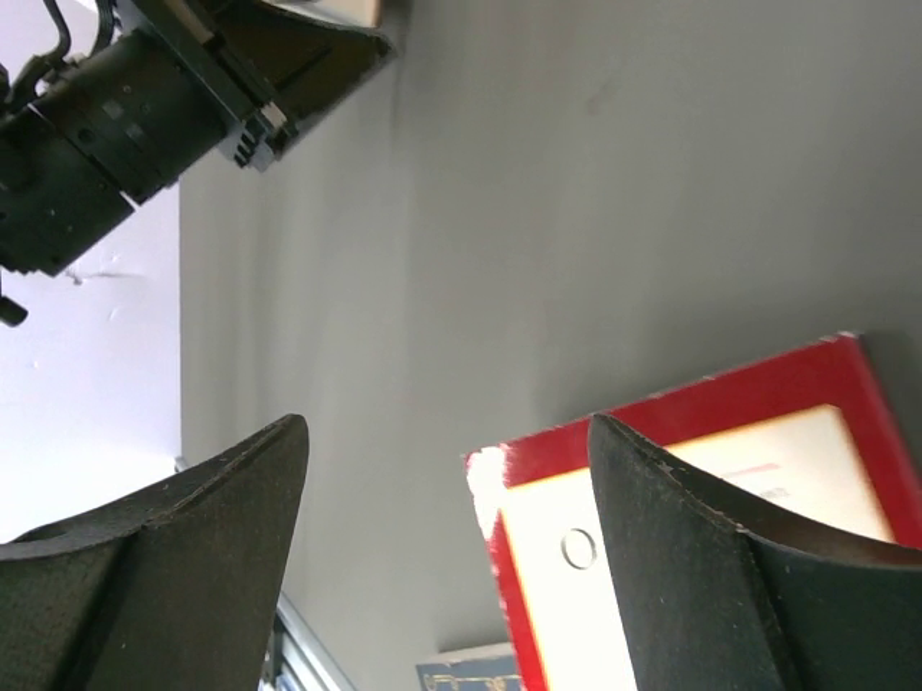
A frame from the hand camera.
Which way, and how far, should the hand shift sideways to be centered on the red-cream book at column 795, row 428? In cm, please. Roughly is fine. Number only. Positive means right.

9

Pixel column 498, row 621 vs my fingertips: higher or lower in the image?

lower

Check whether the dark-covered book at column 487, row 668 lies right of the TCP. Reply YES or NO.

YES

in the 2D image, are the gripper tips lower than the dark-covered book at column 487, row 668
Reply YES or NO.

NO

